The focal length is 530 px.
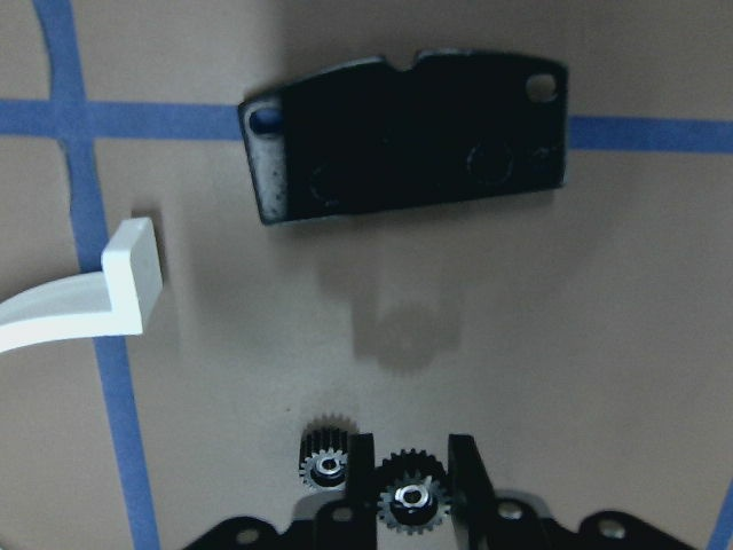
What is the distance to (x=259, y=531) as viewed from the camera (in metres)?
0.106

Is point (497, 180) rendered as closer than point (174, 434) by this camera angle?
Yes

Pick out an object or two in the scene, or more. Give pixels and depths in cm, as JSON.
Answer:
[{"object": "white arc strip", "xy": [81, 304], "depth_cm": 14.6}, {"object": "small toothed bearing gear", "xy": [411, 500], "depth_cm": 15.1}]

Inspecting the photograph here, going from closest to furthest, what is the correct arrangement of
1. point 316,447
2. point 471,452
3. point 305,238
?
point 471,452
point 305,238
point 316,447

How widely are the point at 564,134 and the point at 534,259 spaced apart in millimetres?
42

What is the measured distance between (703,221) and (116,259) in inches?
7.01

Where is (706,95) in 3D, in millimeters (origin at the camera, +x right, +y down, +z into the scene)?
(100, -54, 157)

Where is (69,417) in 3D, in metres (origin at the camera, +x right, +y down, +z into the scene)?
(-0.104, 0.049, 0.183)

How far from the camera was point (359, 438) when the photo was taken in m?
0.154

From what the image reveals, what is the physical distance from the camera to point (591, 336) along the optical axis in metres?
0.187

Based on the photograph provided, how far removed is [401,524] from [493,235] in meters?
0.090

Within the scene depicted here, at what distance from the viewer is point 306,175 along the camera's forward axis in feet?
0.482

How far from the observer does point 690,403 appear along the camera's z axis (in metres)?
0.203

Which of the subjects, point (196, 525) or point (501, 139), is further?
point (196, 525)

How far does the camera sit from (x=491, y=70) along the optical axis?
141 mm

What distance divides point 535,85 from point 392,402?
0.114 m

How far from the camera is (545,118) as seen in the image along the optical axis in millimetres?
146

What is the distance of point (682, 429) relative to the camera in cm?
20.7
